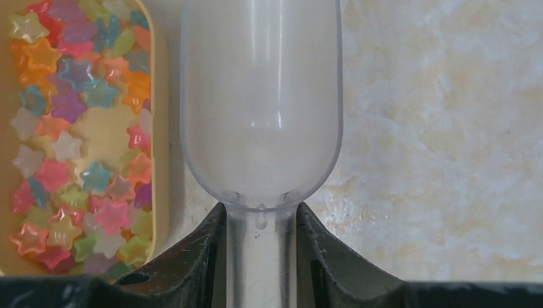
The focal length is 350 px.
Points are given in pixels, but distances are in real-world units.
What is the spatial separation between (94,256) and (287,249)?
0.549 ft

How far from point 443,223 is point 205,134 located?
20.8 cm

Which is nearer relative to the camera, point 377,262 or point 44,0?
point 44,0

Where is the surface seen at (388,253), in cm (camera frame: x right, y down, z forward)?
(8.7, 7.4, 26.0)

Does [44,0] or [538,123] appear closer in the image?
[44,0]

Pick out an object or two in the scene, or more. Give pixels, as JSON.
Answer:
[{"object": "clear scoop", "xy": [261, 85]}]

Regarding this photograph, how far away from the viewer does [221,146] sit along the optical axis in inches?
5.40

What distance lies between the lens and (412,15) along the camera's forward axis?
0.862 ft

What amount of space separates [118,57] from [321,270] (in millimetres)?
216

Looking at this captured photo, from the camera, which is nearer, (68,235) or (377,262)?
(68,235)

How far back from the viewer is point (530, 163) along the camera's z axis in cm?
26.6

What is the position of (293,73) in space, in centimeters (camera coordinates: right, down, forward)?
(0.9, -3.0, 13.4)

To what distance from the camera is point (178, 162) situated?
25.4 cm

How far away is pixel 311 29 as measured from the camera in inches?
5.32

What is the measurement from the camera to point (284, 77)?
0.134m

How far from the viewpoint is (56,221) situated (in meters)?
0.231

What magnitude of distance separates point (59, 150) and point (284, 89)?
184 millimetres

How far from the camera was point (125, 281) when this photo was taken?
0.231 ft
